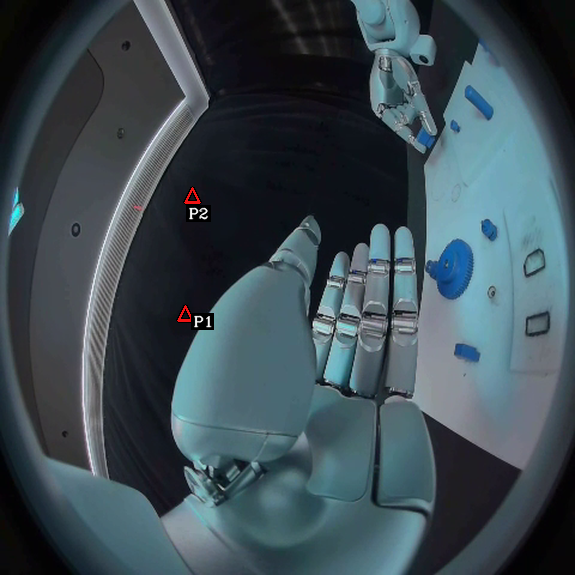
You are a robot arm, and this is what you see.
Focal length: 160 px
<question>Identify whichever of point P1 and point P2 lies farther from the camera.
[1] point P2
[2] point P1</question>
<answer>[1]</answer>
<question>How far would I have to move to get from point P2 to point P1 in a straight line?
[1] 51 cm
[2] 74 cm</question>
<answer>[1]</answer>
